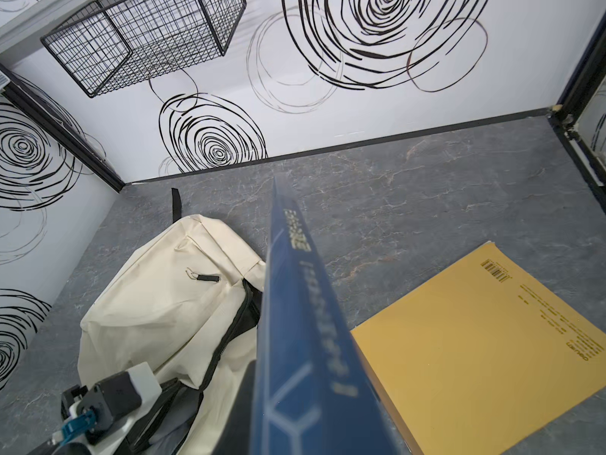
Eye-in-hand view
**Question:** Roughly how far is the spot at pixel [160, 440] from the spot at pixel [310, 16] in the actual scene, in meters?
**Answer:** 0.709 m

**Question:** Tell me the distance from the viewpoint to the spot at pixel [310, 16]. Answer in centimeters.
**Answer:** 45.9 cm

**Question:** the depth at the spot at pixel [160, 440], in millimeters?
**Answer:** 378 mm

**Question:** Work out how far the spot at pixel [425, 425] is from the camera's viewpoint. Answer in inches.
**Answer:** 12.6 in

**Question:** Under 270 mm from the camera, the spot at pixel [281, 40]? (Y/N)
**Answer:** N

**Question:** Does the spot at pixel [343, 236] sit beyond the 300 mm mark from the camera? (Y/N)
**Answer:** Y

